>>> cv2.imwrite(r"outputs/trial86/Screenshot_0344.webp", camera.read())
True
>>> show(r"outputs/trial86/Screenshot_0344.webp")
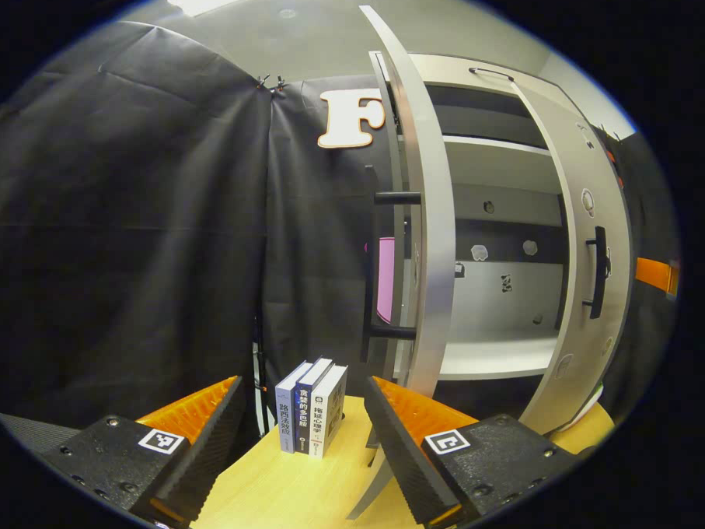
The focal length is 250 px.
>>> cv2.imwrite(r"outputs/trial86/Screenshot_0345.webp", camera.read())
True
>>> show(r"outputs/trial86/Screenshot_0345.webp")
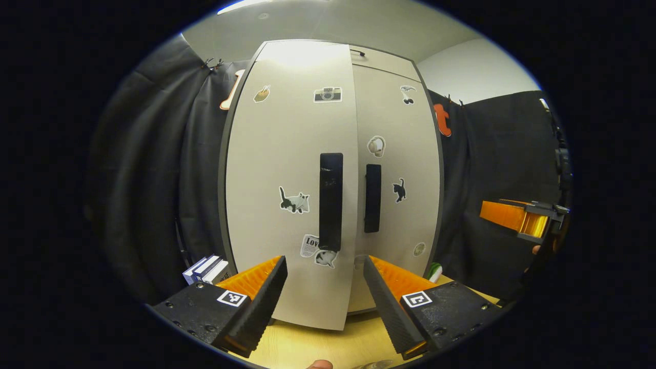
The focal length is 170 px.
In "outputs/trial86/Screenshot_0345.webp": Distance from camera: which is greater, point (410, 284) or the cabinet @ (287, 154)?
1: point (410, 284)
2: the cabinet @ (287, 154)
2
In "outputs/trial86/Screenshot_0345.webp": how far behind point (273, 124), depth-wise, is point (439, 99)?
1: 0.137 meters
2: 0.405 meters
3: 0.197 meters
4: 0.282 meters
2
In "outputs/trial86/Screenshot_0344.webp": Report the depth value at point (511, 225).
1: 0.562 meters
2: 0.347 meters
1
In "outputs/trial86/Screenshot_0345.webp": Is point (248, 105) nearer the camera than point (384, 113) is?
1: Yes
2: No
1
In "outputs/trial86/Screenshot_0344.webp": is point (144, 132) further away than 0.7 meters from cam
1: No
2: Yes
1
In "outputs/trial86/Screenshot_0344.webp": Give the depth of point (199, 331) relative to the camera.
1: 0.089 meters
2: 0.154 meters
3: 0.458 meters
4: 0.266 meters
3
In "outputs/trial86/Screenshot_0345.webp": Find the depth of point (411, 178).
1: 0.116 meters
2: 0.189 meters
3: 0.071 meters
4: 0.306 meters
4
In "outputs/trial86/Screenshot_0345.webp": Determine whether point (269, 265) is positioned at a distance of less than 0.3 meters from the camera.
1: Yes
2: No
1
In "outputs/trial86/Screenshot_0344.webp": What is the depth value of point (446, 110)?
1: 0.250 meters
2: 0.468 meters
2
